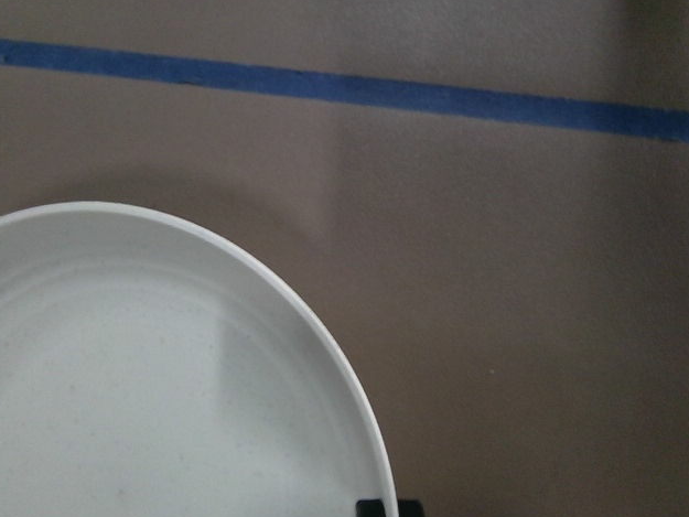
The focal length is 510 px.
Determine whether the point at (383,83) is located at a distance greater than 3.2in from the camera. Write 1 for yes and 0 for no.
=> 1
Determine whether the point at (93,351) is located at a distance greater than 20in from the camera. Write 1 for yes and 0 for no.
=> 0
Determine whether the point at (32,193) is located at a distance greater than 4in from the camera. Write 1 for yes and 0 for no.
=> 1
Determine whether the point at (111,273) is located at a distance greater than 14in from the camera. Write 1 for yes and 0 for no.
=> 0
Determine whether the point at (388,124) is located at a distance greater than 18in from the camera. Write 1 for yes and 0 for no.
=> 0
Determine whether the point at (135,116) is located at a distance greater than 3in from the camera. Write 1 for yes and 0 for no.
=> 1
